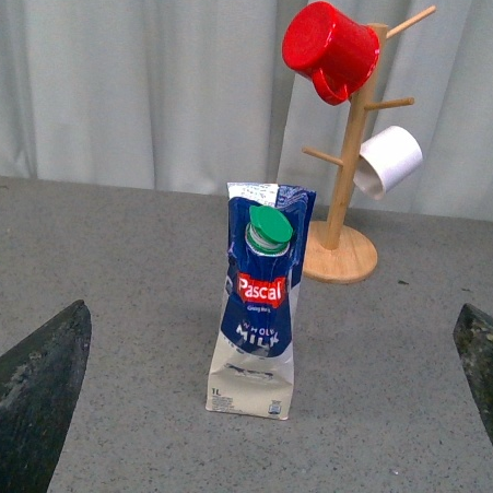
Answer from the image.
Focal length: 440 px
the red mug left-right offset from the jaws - right by 8.2 cm
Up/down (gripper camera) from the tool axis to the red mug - up
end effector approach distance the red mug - 35.0 cm
